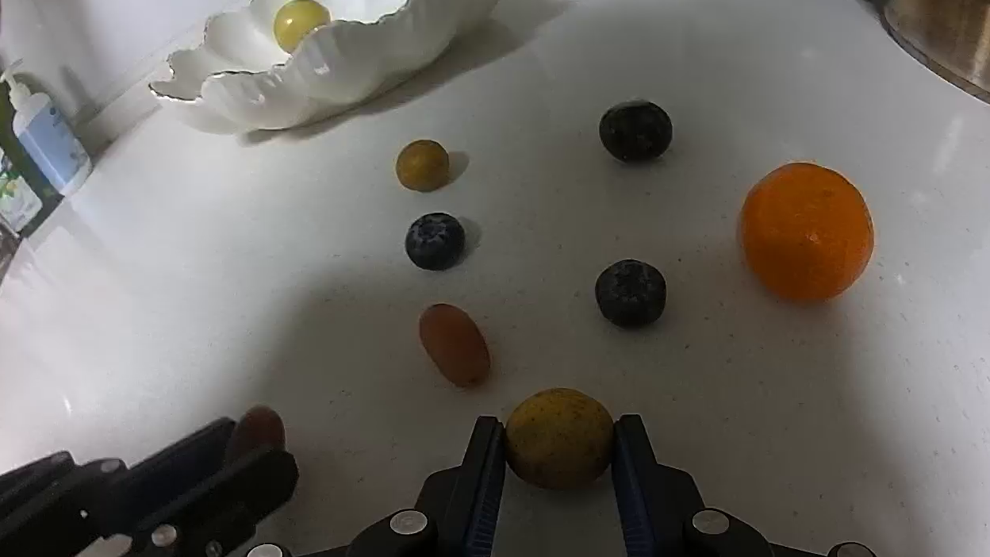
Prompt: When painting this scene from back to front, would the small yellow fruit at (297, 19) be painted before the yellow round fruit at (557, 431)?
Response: Yes.

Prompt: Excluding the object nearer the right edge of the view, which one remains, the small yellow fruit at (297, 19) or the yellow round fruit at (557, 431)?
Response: The small yellow fruit.

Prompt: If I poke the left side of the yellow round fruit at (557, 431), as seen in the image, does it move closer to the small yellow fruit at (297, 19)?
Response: No.

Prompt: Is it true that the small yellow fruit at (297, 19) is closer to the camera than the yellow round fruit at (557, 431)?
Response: No.

